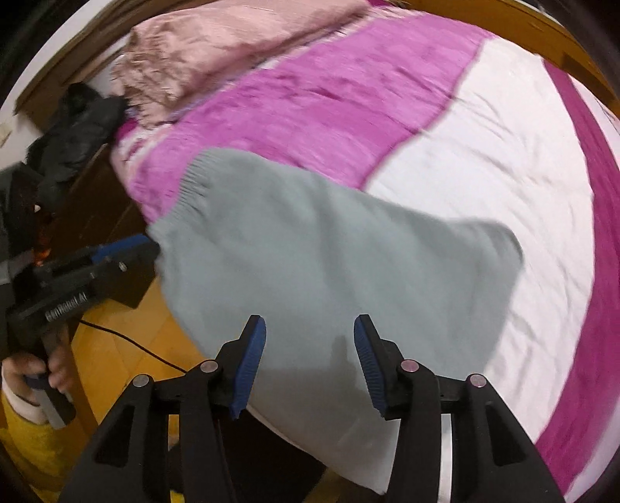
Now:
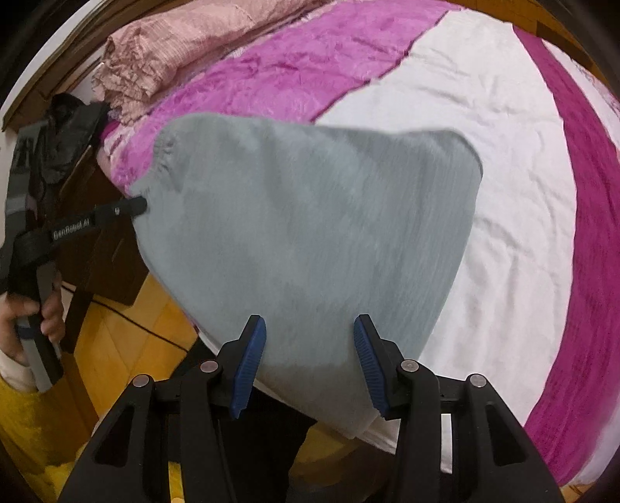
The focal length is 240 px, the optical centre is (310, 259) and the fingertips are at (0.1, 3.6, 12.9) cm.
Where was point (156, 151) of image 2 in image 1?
[186, 185]
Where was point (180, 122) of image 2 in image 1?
[218, 159]
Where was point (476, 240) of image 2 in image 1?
[503, 334]
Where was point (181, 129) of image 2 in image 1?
[219, 170]
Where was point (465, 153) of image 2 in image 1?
[513, 251]
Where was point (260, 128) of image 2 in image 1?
[313, 191]
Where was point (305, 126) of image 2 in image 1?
[362, 196]
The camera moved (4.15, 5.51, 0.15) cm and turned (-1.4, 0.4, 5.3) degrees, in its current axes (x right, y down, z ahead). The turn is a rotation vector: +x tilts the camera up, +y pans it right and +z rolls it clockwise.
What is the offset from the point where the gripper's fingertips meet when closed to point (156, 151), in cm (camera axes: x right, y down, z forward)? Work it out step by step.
Same point in image 1: (186, 185)
Lens distortion: too large to triangulate
Depth ≈ 20.3 cm
Right of the camera ≈ -17.0 cm
Down from the camera ≈ -12.0 cm
From the fingertips = (right, down, depth) - fingertips = (-17.0, -12.0, 20.3) - (0.1, 3.6, 12.9) = (-17.1, -15.6, 7.4) cm
Between the fingers? no
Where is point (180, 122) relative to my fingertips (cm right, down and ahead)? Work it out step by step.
Same point in image 1: (218, 159)
Lens distortion: too large to triangulate
Depth ≈ 19.3 cm
Right of the camera ≈ -13.7 cm
Down from the camera ≈ -14.4 cm
From the fingertips = (right, down, depth) - fingertips = (-13.7, -14.4, 19.3) - (0.1, 3.6, 12.9) = (-13.8, -18.0, 6.4) cm
Between the fingers? no
